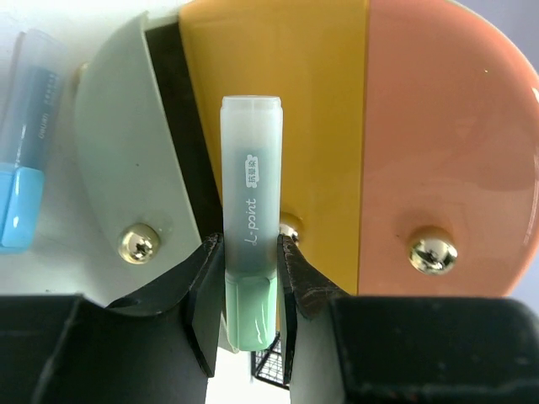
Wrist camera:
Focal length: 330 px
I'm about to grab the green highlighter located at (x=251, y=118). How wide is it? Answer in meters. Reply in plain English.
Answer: The span of the green highlighter located at (x=251, y=118) from edge to edge is 0.021 meters.
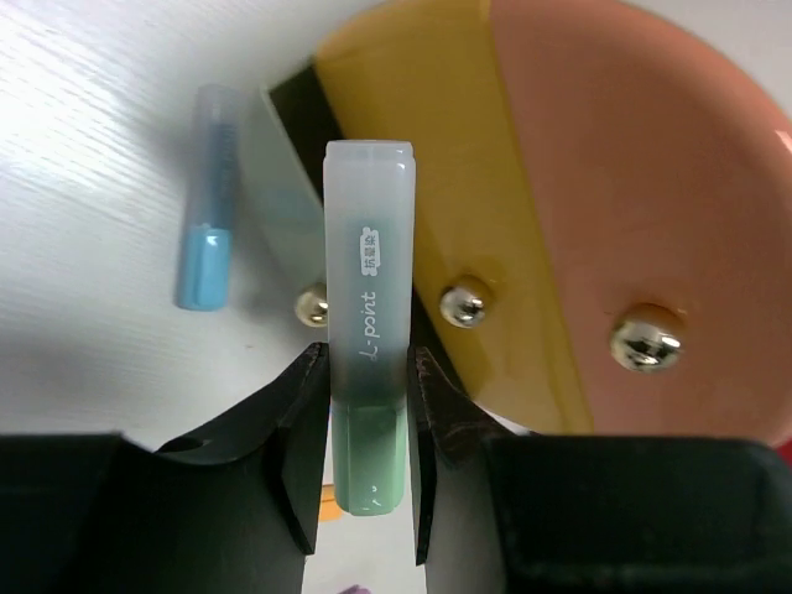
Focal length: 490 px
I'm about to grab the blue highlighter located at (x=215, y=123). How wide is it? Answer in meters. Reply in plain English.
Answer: The span of the blue highlighter located at (x=215, y=123) from edge to edge is 0.022 meters.
